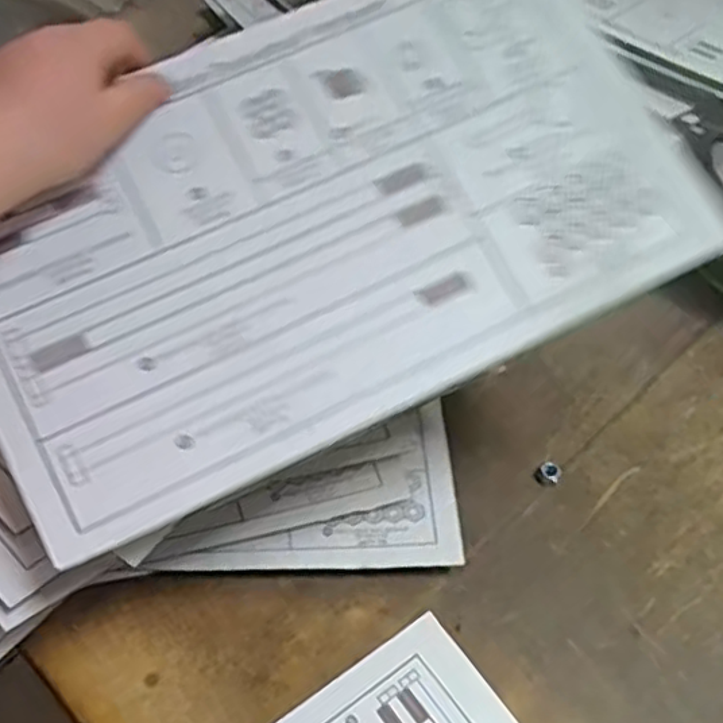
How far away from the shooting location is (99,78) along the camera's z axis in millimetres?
390

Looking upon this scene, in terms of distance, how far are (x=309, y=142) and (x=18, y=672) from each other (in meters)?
1.033

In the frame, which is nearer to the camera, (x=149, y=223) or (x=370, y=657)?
(x=149, y=223)

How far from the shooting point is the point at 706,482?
1.959 feet

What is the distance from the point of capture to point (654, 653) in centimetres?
50.7

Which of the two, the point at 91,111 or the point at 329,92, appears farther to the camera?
the point at 329,92

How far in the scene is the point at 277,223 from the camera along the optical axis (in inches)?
16.12

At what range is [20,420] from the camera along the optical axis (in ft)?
1.196

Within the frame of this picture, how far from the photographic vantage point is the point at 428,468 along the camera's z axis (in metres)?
0.564

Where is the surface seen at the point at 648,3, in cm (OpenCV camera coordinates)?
(27.3, -34.0, 77.6)

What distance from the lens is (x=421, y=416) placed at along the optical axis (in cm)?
58.7

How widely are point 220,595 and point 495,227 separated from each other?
11.88 inches

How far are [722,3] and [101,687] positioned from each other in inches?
32.54

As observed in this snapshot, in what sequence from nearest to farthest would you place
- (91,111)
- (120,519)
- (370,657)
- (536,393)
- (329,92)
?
(120,519) → (91,111) → (329,92) → (370,657) → (536,393)

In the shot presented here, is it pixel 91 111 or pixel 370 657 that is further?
pixel 370 657

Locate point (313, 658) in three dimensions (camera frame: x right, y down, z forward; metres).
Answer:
(-0.031, 0.195, 0.492)

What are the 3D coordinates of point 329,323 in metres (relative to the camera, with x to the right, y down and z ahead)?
(-0.016, -0.019, 0.397)

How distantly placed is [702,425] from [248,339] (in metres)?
0.421

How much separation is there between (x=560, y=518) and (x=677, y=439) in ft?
0.435

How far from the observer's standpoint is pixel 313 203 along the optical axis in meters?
0.415

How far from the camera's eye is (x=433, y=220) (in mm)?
417

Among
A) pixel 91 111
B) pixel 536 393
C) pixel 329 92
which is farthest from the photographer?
pixel 536 393

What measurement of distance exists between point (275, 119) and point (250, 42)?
0.050 metres
